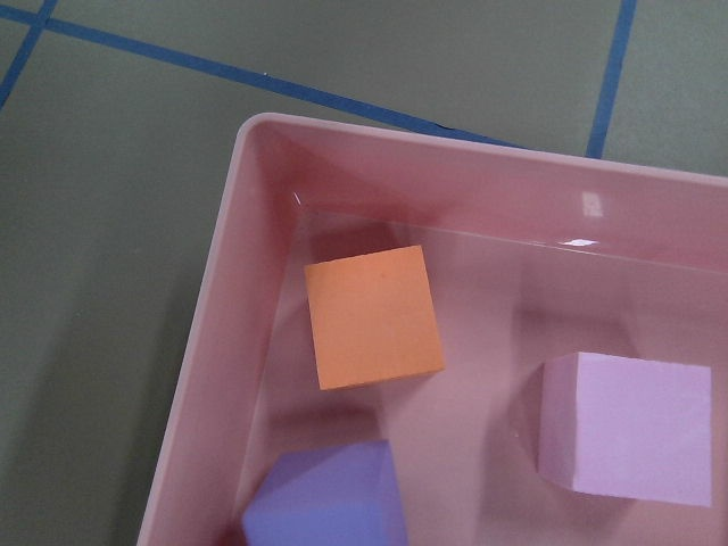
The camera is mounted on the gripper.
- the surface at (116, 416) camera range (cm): 32.3
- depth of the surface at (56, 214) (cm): 35.3
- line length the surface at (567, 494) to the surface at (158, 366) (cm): 25.2
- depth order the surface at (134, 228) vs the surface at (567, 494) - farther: surface at (134, 228)
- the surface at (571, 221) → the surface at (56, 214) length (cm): 32.7
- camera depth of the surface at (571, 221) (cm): 29.1
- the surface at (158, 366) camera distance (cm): 32.7
